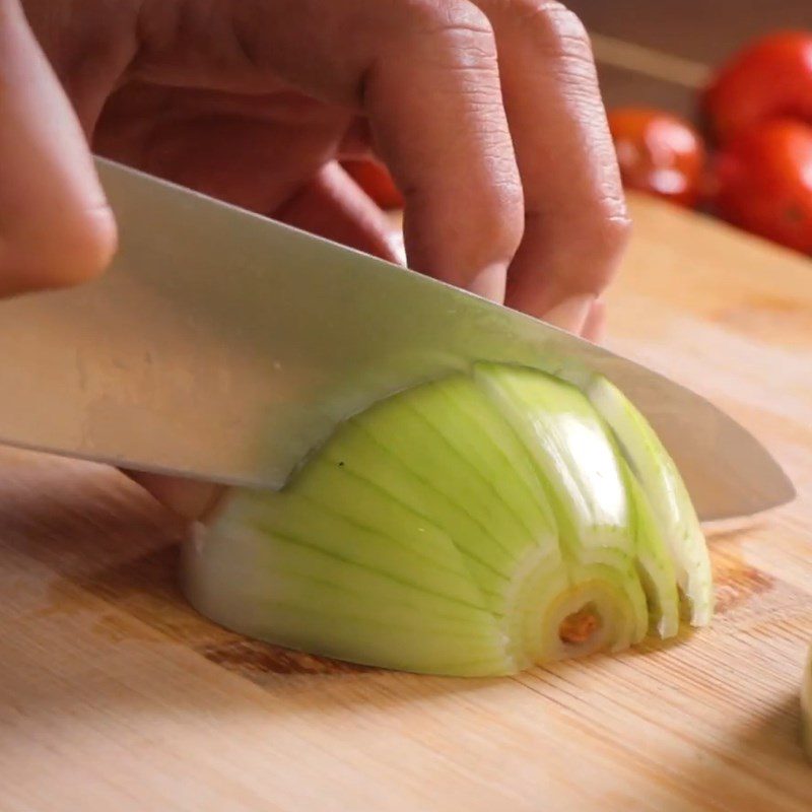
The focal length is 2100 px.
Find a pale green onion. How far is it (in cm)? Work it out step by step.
Pixel: (465, 535)
Opposite edges: (185, 563), (692, 511)
Apparent size = sqrt((692 - 185)^2 + (563 - 511)^2) = 510 px
Physical size: about 8.0 cm
Distance = focal length * physical size / apparent size = 2100 * 8.0 / 510 = 32.9 cm
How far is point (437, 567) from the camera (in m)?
0.325
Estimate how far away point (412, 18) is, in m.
0.356
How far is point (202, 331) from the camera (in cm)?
32.4
